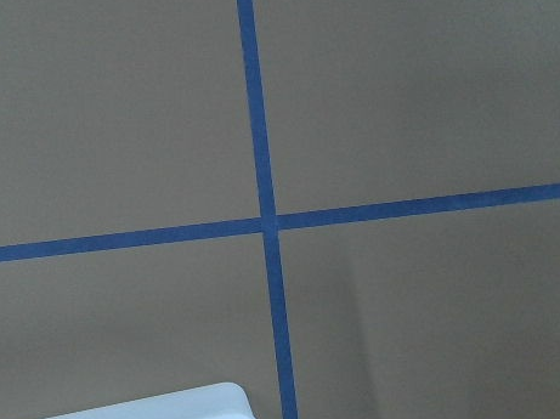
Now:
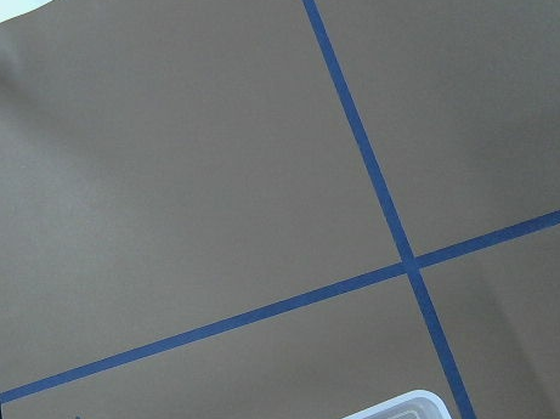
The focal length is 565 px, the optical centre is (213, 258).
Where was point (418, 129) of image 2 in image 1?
[320, 51]
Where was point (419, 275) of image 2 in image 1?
[276, 237]
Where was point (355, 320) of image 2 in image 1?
[191, 275]
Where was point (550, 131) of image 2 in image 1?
[466, 98]
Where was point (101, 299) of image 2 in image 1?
out of view
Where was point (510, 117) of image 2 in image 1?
[428, 67]
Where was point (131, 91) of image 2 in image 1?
out of view
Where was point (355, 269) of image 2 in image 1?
[204, 213]
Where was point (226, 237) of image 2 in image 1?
[49, 134]
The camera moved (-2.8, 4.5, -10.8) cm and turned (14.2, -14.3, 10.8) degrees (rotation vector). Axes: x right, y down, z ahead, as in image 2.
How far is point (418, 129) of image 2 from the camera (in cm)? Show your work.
Same point in image 1: (320, 51)
Lens distortion: small
With the camera's turn undone = (320, 51) rotated by (-14.2, 14.3, -10.8) degrees = (435, 161)
Parallax in y = 161 - 129 = 32 px
Pixels from centre = 161 - 258 = -97 px
Depth = (focal length × move down - pixels from centre × move ahead) / parallax = (565 × 4.5 - (-97) × (-10.8)) / 32 = (2542.5 - 1047.6) / 32 = 1494.9 / 32 = 46.7 cm
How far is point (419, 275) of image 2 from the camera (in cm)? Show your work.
Same point in image 1: (276, 237)
Lens distortion: small
With the camera's turn undone = (276, 237) rotated by (-14.2, 14.3, -10.8) degrees = (437, 355)
Parallax in y = 355 - 275 = 80 px
Pixels from centre = 355 - 258 = 97 px
Depth = (focal length × move down - pixels from centre × move ahead) / parallax = (565 × 4.5 - 97 × (-10.8)) / 80 = (2542.5 - (-1047.6)) / 80 = 3590.1 / 80 = 44.9 cm
